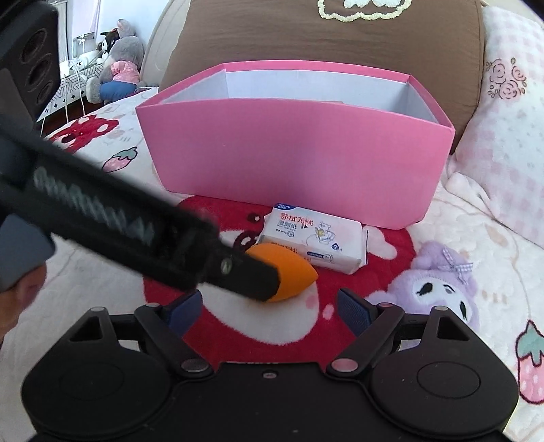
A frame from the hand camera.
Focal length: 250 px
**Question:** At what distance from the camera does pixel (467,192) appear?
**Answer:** Approximately 226 millimetres.

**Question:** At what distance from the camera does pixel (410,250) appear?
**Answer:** Approximately 198 millimetres.

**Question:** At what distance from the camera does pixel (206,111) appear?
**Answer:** Approximately 185 millimetres.

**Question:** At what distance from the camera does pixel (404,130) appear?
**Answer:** Approximately 144 millimetres.

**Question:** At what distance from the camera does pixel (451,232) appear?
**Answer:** Approximately 203 millimetres.

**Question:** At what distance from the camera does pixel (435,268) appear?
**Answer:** Approximately 151 millimetres.

